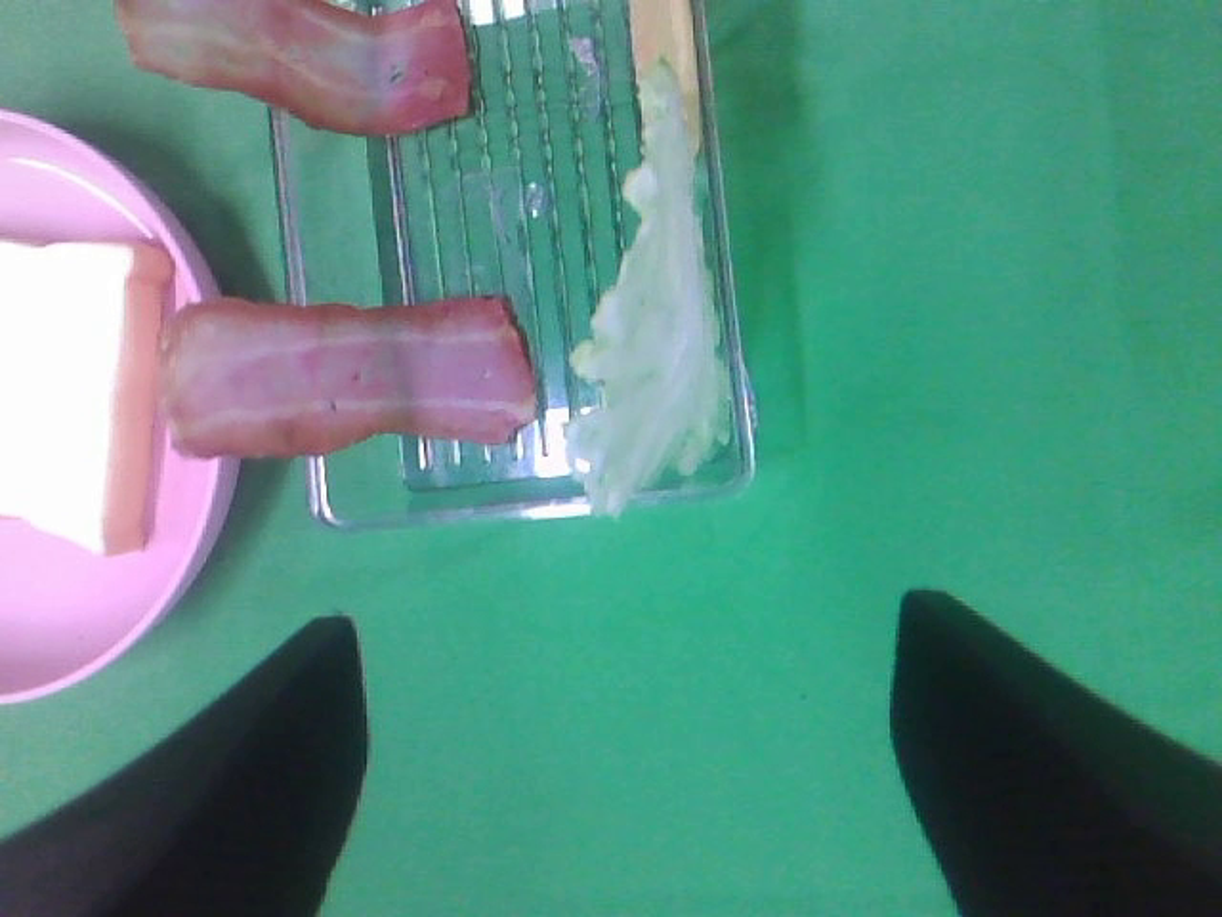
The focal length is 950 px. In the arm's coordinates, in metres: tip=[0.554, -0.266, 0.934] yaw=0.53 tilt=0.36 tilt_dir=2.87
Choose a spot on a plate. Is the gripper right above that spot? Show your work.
Plate: at (73, 606)
Spot straight below the gripper: (747, 457)
Gap right in the picture ≈ -0.248 m
Gap up in the picture ≈ -0.065 m
Picture right, in the arm's axes = (cos(yaw), sin(yaw)) = (cos(0.53), sin(0.53)) = (0.863, 0.506)
Picture up, in the arm's axes = (-sin(yaw), cos(yaw)) = (-0.506, 0.863)
Move = gap right * picture right + gap up * picture up = -0.248 * (0.863, 0.506) + (-0.065) * (-0.506, 0.863) = (-0.181, -0.182) m
Target = tip + move = (0.554, -0.266) + (-0.181, -0.182) = (0.373, -0.448) m
Distance to move = sqrt((-0.181)^2 + (-0.182)^2) = 0.257 m
Lined up (within 0.02 m)? 0.257 >= 0.02, so no
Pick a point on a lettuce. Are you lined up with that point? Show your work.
Lettuce: at (652, 354)
Spot straight below the gripper: (747, 457)
Gap right in the picture ≈ -0.015 m
Gap up in the picture ≈ 0.036 m
Picture right, in the arm's axes = (cos(yaw), sin(yaw)) = (cos(0.53), sin(0.53)) = (0.863, 0.506)
Picture up, in the arm's axes = (-sin(yaw), cos(yaw)) = (-0.506, 0.863)
Move = gap right * picture right + gap up * picture up = -0.015 * (0.863, 0.506) + 0.036 * (-0.506, 0.863) = (-0.031, 0.023) m
Target = tip + move = (0.554, -0.266) + (-0.031, 0.023) = (0.523, -0.243) m
Distance to move = sqrt((-0.031)^2 + 0.023^2) = 0.039 m
Lined up (within 0.02 m)? 0.039 >= 0.02, so no
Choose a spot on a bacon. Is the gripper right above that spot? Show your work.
Bacon: at (350, 71)
Spot straight below the gripper: (747, 457)
Gap right in the picture ≈ -0.133 m
Gap up in the picture ≈ 0.123 m
Picture right, in the arm's axes = (cos(yaw), sin(yaw)) = (cos(0.53), sin(0.53)) = (0.863, 0.506)
Picture up, in the arm's axes = (-sin(yaw), cos(yaw)) = (-0.506, 0.863)
Move = gap right * picture right + gap up * picture up = -0.133 * (0.863, 0.506) + 0.123 * (-0.506, 0.863) = (-0.177, 0.039) m
Target = tip + move = (0.554, -0.266) + (-0.177, 0.039) = (0.377, -0.227) m
Distance to move = sqrt((-0.177)^2 + 0.039^2) = 0.181 m
Lined up (within 0.02 m)? 0.181 >= 0.02, so no
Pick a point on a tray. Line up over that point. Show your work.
Tray: at (493, 201)
Spot straight below the gripper: (747, 457)
Gap right in the picture ≈ -0.090 m
Gap up in the picture ≈ 0.083 m
Picture right, in the arm's axes = (cos(yaw), sin(yaw)) = (cos(0.53), sin(0.53)) = (0.863, 0.506)
Picture up, in the arm's axes = (-sin(yaw), cos(yaw)) = (-0.506, 0.863)
Move = gap right * picture right + gap up * picture up = -0.090 * (0.863, 0.506) + 0.083 * (-0.506, 0.863) = (-0.120, 0.026) m
Target = tip + move = (0.554, -0.266) + (-0.120, 0.026) = (0.434, -0.240) m
Distance to move = sqrt((-0.120)^2 + 0.026^2) = 0.123 m
Lined up before the move (within 0.02 m)? 0.123 >= 0.02, so no
